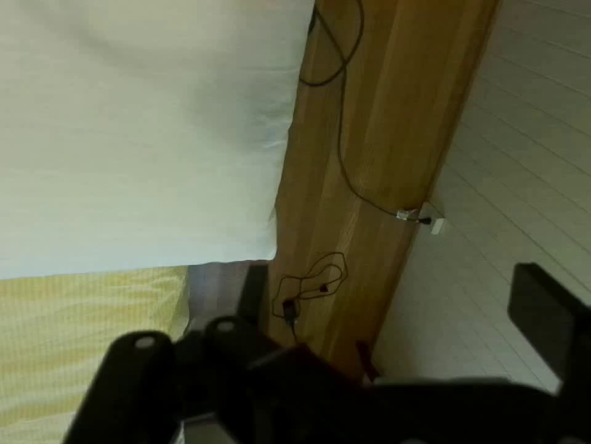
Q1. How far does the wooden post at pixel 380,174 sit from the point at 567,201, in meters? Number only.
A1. 0.62

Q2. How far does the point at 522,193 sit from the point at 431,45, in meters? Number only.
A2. 0.51

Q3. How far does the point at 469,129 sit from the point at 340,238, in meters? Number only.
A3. 0.60

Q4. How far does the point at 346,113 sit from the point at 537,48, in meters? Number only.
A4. 0.55

